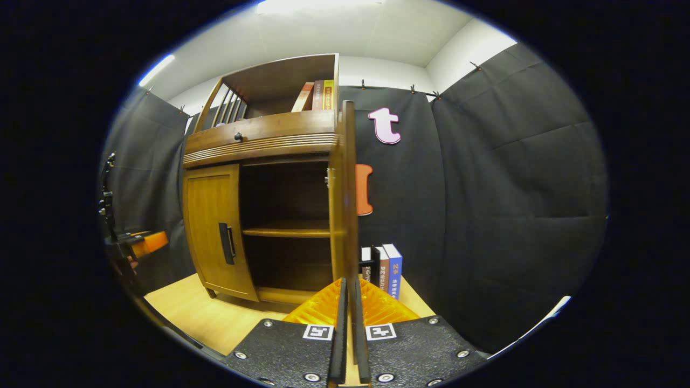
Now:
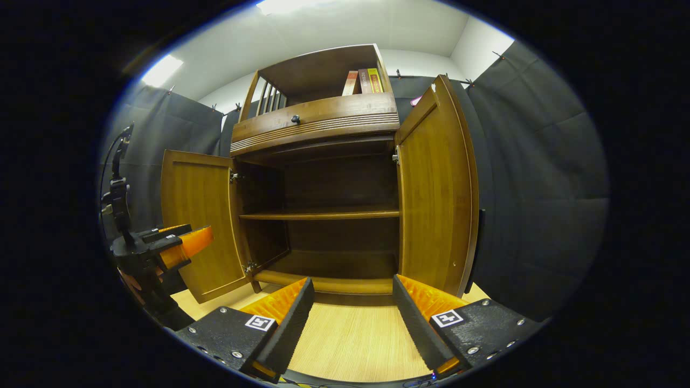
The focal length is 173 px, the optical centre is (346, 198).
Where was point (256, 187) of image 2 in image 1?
hidden
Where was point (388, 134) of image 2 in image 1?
[326, 155]
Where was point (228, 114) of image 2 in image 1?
[194, 116]
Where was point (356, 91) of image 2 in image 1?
[306, 106]
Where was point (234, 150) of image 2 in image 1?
[186, 162]
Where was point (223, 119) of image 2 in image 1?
[189, 122]
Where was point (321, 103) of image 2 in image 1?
[266, 120]
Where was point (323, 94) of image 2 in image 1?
[282, 103]
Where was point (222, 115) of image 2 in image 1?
[188, 117]
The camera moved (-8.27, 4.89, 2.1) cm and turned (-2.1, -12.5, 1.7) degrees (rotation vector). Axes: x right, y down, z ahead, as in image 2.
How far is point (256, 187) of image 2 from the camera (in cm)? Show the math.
In image 1: hidden, so can't triangulate
Estimated depth ≈ 69.5 cm
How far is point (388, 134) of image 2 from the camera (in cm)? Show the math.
In image 1: (326, 155)
Lens distortion: too large to triangulate
Estimated depth ≈ 44.7 cm
